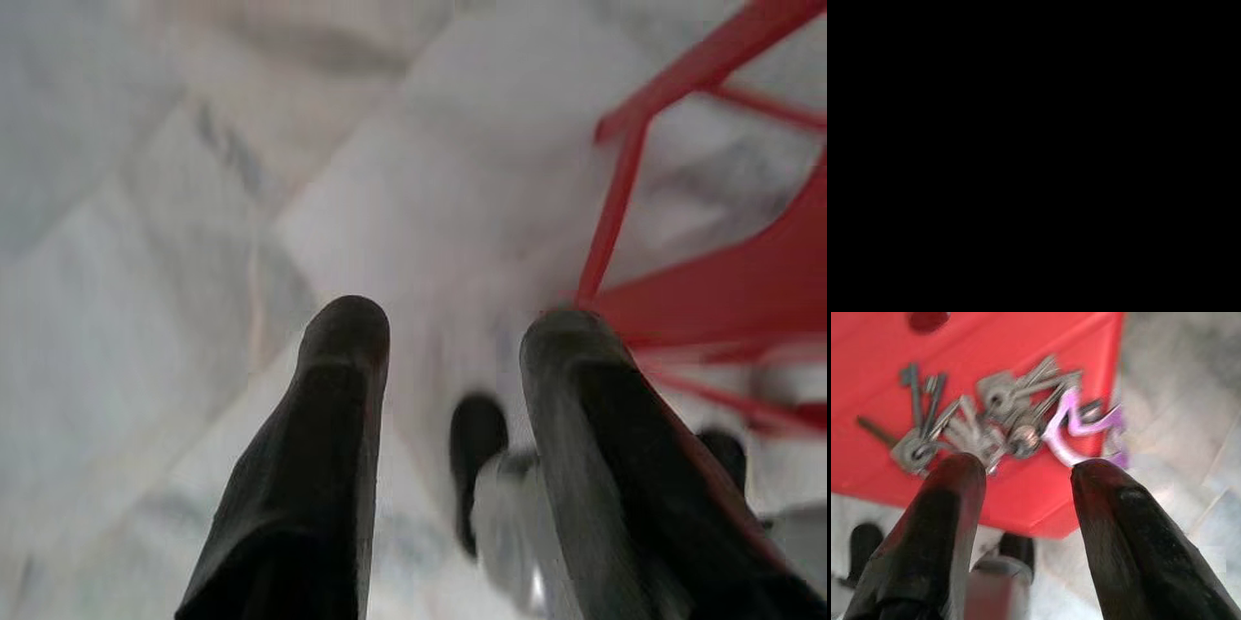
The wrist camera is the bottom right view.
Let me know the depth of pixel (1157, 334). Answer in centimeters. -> 68 cm
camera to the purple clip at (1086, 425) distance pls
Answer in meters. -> 0.22 m
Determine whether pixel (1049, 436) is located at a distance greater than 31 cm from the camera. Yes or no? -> no
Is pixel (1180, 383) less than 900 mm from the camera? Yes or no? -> yes
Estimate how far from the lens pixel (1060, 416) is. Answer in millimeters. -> 214 mm
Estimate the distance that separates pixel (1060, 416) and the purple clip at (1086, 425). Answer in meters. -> 0.02 m
